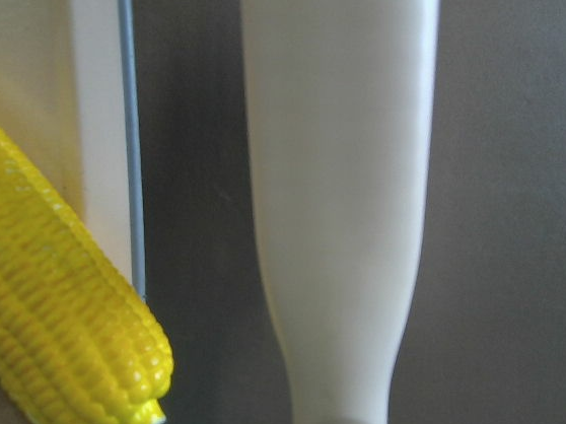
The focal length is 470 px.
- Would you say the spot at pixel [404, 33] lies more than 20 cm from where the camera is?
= No
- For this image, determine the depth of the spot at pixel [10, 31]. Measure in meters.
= 0.218
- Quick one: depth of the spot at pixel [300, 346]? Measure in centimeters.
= 11.6
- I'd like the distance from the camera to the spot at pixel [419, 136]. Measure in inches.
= 4.4
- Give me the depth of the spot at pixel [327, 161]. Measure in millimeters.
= 108
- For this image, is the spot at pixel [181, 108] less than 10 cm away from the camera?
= No
